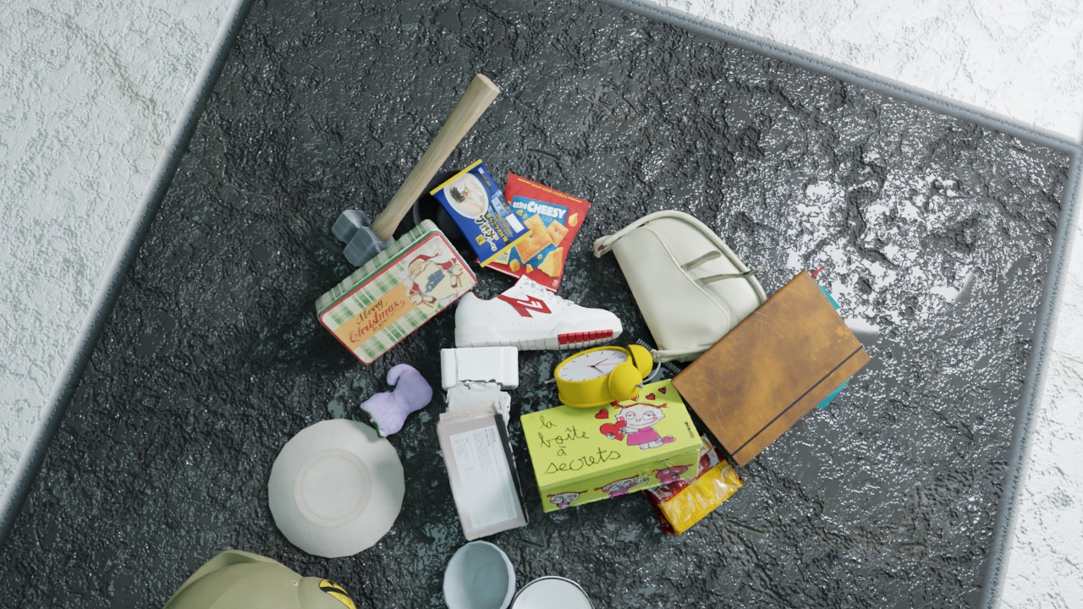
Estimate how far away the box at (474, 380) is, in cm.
107.1
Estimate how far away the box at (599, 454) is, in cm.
105.0
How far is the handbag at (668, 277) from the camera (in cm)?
109.0
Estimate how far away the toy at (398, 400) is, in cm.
109.9
